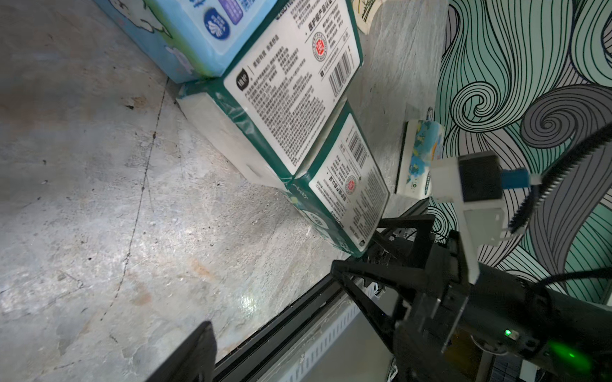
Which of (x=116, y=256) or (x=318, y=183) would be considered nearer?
(x=116, y=256)

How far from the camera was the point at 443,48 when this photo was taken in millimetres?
614

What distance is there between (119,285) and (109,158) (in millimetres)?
78

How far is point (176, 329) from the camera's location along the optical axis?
19.3cm

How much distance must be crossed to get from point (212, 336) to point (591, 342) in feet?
0.751

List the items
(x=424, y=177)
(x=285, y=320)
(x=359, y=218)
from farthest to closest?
(x=424, y=177) → (x=285, y=320) → (x=359, y=218)

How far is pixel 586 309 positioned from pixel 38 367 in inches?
14.20

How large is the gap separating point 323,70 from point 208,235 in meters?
0.152

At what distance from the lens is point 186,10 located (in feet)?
0.357

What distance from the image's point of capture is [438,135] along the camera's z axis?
45.6 cm

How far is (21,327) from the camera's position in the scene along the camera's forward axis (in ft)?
0.416

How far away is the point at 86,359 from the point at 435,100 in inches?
28.11

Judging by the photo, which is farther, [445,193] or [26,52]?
[445,193]

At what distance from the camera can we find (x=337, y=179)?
0.730 ft

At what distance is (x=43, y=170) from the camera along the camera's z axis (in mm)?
123

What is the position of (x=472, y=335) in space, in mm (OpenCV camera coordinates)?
(141, 114, 205)

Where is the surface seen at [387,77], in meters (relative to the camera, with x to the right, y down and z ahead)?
(0.130, -0.170, 0.387)

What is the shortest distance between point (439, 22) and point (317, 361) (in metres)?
0.664

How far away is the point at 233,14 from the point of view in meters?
0.125

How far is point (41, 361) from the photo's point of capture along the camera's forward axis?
13.6 cm

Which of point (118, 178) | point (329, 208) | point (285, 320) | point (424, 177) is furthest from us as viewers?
point (424, 177)

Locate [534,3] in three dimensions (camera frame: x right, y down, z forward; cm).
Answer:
(47.0, -36.2, 50.2)

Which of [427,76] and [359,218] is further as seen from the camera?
[427,76]
